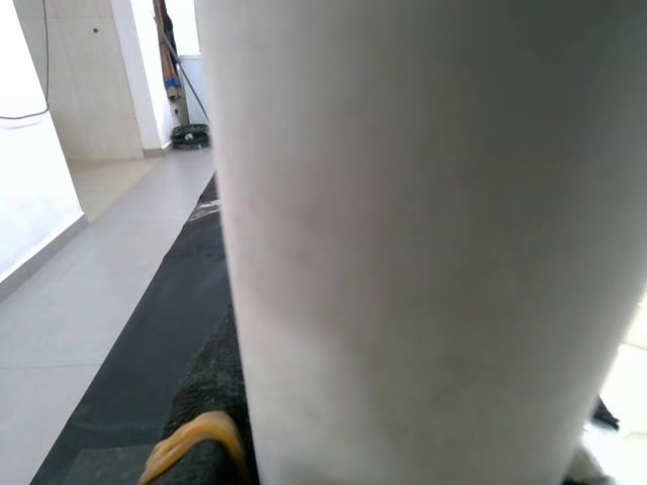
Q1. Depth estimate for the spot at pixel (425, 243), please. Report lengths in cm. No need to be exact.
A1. 5 centimeters.

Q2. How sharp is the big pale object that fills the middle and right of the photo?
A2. It is blurry and out of focus.

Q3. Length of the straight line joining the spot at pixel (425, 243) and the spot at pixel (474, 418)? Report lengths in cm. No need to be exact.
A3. 3 centimeters.

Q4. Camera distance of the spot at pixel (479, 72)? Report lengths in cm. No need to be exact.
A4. 4 centimeters.

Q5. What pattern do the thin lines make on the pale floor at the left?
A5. tile joints

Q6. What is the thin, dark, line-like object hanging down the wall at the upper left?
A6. a cable

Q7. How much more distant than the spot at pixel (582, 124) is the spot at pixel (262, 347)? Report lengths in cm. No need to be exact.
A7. 2 centimeters.

